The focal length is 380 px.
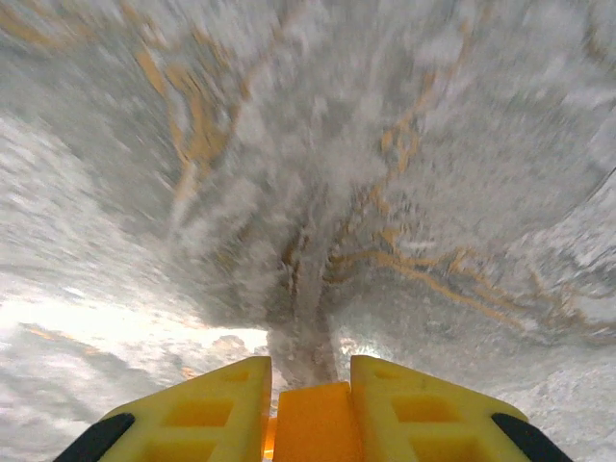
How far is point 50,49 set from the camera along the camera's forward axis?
0.272ft

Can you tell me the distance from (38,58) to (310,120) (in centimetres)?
6.2

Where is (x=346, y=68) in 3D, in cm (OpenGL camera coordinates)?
(0.9, 3.9, -8.9)

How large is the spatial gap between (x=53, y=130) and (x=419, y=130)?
8.9 centimetres

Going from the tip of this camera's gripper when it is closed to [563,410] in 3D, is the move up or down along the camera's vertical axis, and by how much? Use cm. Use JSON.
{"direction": "down", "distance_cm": 2.6}

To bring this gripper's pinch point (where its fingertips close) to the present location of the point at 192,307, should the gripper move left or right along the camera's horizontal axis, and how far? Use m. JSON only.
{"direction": "left", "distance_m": 0.034}

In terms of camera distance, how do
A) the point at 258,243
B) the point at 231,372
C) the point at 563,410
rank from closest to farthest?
the point at 231,372 < the point at 258,243 < the point at 563,410

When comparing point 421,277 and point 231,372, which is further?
point 421,277

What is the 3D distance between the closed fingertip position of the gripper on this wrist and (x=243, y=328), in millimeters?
26

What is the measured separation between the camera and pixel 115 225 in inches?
3.77

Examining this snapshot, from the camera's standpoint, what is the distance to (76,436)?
114 mm

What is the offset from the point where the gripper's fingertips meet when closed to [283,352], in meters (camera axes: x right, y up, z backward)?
(-0.009, -0.001, -0.018)

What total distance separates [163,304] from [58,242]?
1.21 inches

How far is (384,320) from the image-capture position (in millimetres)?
111

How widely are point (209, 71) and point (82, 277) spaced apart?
6.3 cm

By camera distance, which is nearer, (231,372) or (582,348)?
(231,372)

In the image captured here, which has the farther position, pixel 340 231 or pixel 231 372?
pixel 340 231

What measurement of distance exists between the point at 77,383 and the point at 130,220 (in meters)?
0.054

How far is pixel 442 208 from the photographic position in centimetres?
10.2

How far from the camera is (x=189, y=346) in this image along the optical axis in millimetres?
108

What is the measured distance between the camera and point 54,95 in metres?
0.086

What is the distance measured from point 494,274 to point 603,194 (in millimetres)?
37

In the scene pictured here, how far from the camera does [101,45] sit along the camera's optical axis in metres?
0.083

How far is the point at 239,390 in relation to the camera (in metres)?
0.072

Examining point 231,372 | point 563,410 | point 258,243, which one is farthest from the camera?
point 563,410

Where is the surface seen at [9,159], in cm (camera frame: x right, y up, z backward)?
(-7.2, 1.7, -8.9)

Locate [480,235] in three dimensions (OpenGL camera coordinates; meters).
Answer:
(0.048, -0.001, -0.105)
